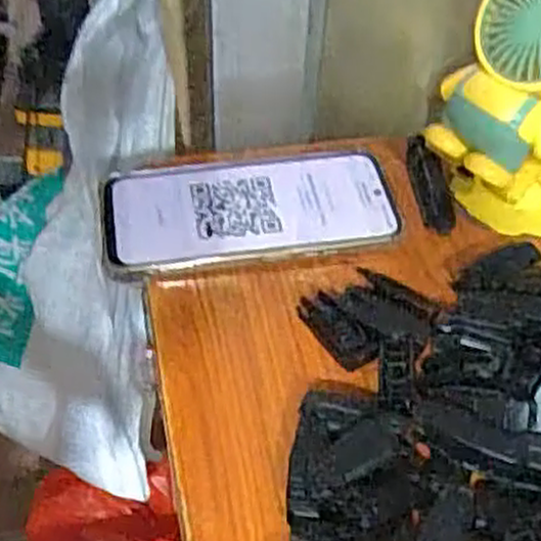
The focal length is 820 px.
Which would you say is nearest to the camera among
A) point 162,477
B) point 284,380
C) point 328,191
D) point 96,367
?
point 284,380

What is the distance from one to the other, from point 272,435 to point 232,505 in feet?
0.133

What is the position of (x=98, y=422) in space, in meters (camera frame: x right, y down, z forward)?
(-0.146, 0.130, 0.687)

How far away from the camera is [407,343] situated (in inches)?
15.79

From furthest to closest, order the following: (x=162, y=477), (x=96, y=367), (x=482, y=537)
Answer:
(x=162, y=477) > (x=96, y=367) > (x=482, y=537)

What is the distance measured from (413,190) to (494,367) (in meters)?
0.156

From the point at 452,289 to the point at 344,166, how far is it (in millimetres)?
102

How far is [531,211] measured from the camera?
487 mm

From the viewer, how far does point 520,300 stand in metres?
0.411

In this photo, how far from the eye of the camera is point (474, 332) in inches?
15.61

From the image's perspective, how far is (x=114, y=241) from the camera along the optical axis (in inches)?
17.96

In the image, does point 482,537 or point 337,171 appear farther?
point 337,171

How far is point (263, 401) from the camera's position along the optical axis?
1.278 feet

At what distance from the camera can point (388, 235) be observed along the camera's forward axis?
0.455 metres

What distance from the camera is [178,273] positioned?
440 millimetres

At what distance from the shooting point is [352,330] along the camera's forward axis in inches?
16.06

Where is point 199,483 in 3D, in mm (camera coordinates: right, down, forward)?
(-31, 94, 356)

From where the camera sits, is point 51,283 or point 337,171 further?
point 51,283

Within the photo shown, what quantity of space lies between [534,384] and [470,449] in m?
0.044

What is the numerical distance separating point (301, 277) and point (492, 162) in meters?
0.115

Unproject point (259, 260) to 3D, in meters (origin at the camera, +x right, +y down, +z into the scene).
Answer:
(-0.006, -0.005, 0.447)

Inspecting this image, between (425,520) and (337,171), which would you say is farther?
(337,171)

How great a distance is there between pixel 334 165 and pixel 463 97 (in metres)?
0.100
